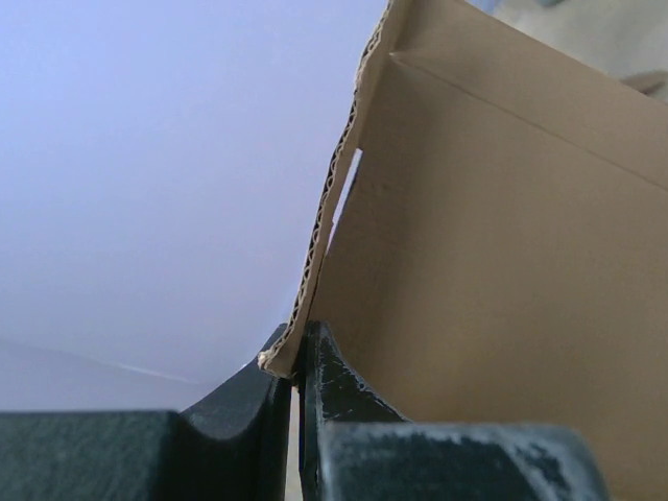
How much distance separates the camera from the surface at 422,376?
20.9cm
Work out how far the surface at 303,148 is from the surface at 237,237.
17.7cm
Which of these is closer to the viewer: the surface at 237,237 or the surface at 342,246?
the surface at 342,246
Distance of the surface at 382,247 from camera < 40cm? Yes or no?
yes
